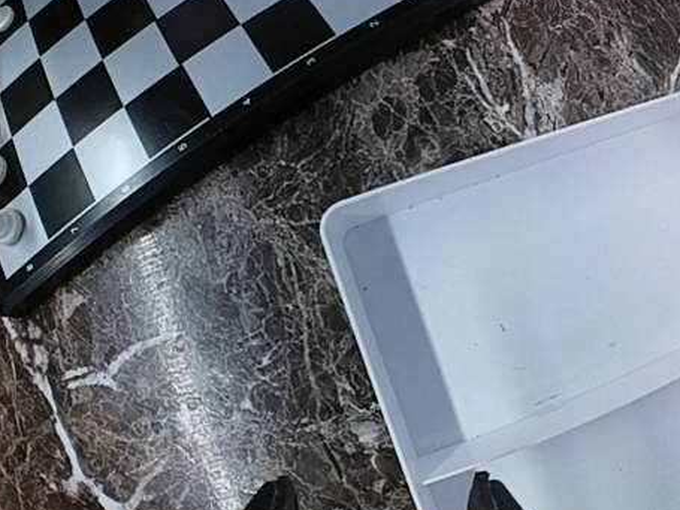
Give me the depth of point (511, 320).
Roughly 7.7 inches.
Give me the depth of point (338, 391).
Roughly 8.1 inches.
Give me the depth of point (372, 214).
Roughly 7.8 inches.
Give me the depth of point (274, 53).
Roughly 8.2 inches.
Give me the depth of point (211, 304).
Roughly 8.5 inches.
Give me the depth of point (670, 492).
Roughly 7.0 inches.
